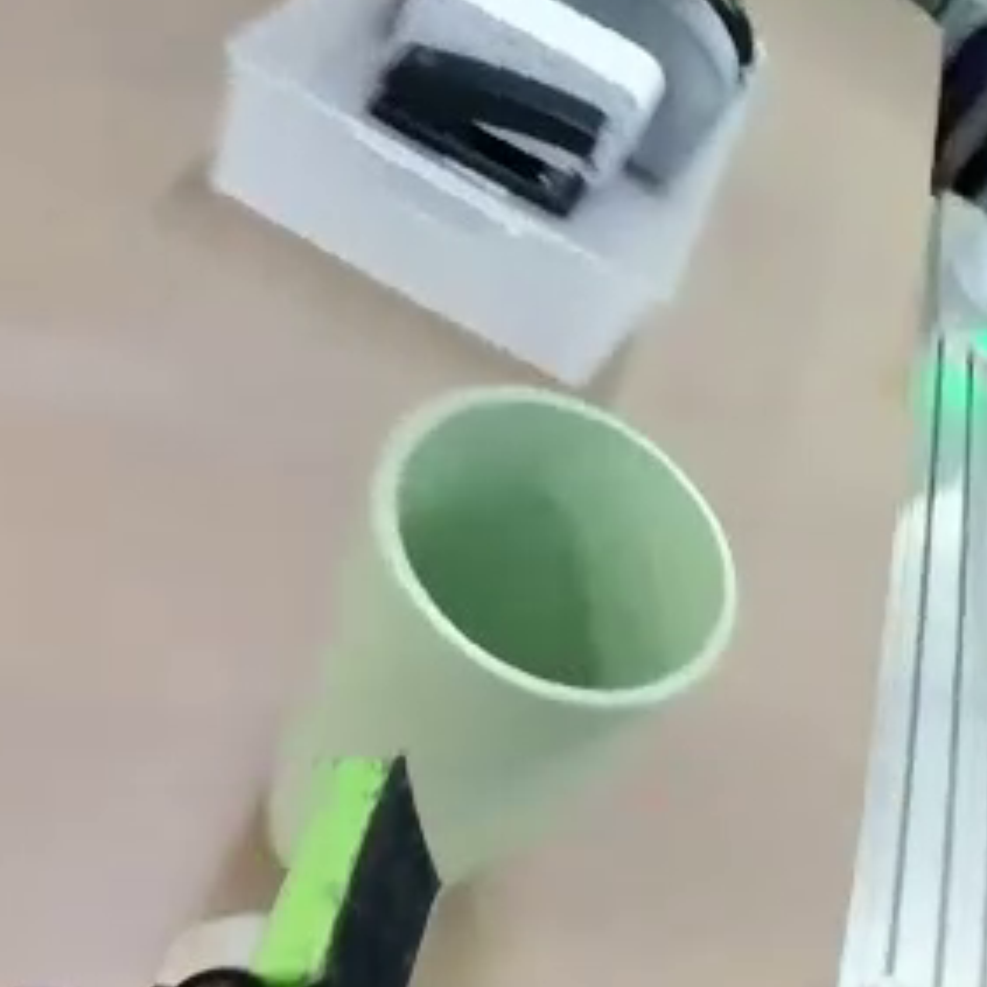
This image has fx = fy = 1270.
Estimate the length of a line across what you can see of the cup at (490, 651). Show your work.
Real size ≈ 7.5 cm
Endpoints: (342, 601), (663, 709)
Size in pixels = √((663 - 342)² + (709 - 601)²) = 339 px
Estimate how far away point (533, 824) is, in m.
0.301
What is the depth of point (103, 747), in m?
0.353
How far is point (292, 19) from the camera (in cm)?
52.9
